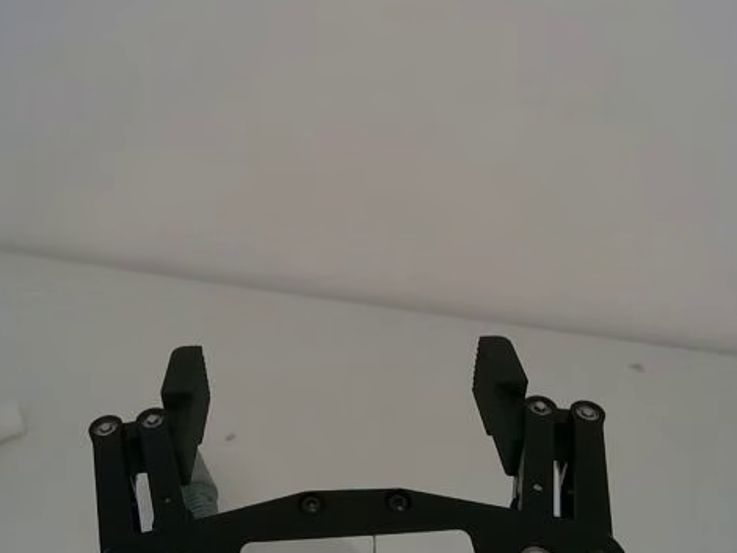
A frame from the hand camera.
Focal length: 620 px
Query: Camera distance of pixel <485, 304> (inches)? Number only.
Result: 18.4
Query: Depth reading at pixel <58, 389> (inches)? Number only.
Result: 14.1
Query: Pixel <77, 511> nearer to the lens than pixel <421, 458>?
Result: Yes
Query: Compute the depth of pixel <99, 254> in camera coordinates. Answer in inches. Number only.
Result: 19.9
